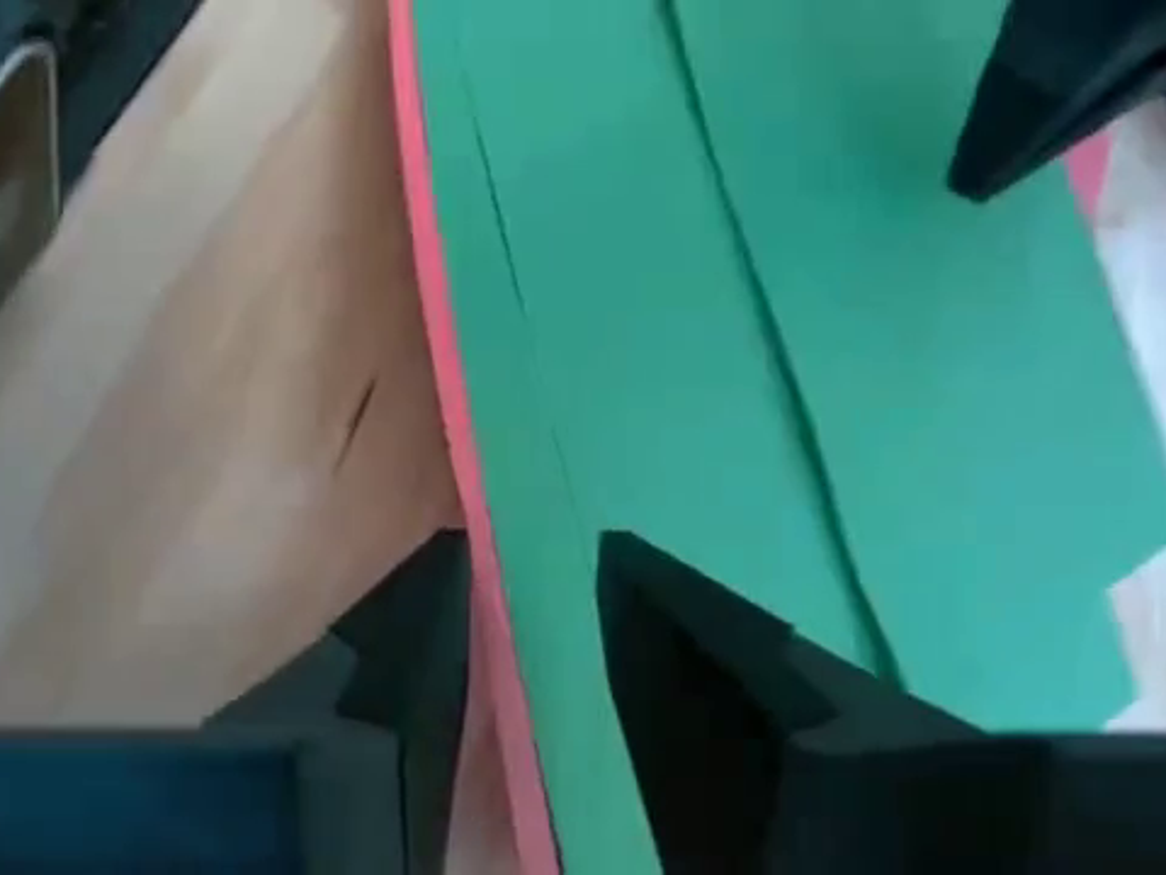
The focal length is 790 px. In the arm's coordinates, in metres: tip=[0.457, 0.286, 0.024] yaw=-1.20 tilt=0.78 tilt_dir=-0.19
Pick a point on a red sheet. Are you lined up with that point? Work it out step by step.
Red sheet: pixel (467, 487)
Spot straight below the gripper: (437, 594)
Gap right in the image ≈ 0.005 m
Gap up in the image ≈ 0.019 m
Image right, in the arm's axes = (cos(yaw), sin(yaw)) = (cos(-1.20), sin(-1.20)) = (0.362, -0.932)
Image up, in the arm's axes = (-sin(yaw), cos(yaw)) = (0.932, 0.362)
Move = gap right * image right + gap up * image up = 0.005 * (0.362, -0.932) + 0.019 * (0.932, 0.362) = (0.020, 0.002) m
New position = tip + move = (0.457, 0.286) + (0.020, 0.002) = (0.477, 0.288) m
Length of the move = sqrt(0.020^2 + 0.002^2) = 0.02010 m
Lined up (within 0.02 m)? 0.02010 >= 0.02, so no
